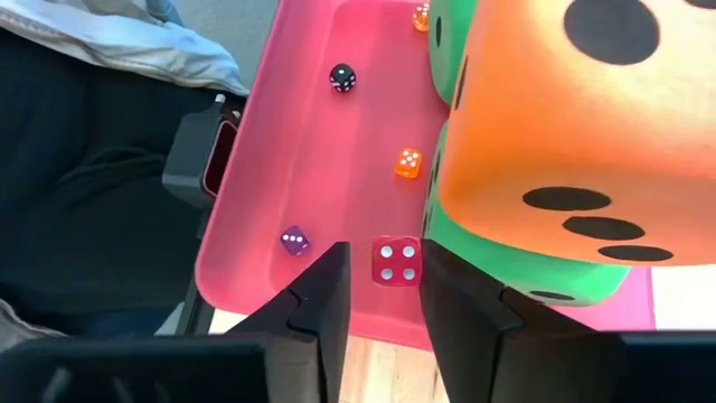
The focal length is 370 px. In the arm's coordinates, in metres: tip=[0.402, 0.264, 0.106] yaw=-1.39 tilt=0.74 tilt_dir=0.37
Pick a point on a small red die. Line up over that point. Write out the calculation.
Small red die: at (394, 261)
Where the gripper would land: (391, 262)
Error right in the picture: about 0.001 m
Error up in the picture: about 0.000 m
Picture right, in the arm's axes = (cos(yaw), sin(yaw)) = (cos(-1.39), sin(-1.39)) = (0.180, -0.984)
Picture up, in the arm's axes = (-sin(yaw), cos(yaw)) = (0.984, 0.180)
Move = error right * picture right + error up * picture up = 0.001 * (0.180, -0.984) + 0.000 * (0.984, 0.180) = (0.000, -0.001) m
Goal = tip + move = (0.402, 0.264) + (0.000, -0.001) = (0.402, 0.263) m
Length of the move = sqrt(0.000^2 + (-0.001)^2) = 0.001 m
Lined up before the move (within 0.02 m)? 0.001 < 0.02, so yes
